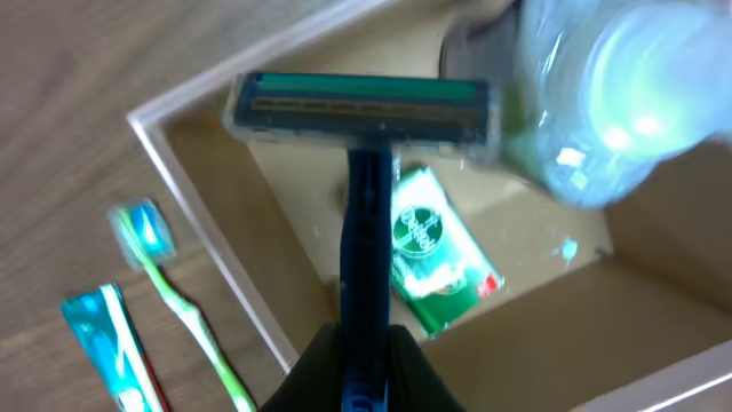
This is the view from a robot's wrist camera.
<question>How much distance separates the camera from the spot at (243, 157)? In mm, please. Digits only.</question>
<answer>201</answer>
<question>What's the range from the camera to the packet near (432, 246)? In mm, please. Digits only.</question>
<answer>211</answer>
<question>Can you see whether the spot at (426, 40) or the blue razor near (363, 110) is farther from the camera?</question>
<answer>spot at (426, 40)</answer>
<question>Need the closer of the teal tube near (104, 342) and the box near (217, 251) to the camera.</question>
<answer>box</answer>
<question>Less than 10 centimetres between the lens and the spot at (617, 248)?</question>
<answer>No.</answer>
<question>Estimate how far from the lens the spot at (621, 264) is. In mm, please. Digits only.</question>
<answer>230</answer>
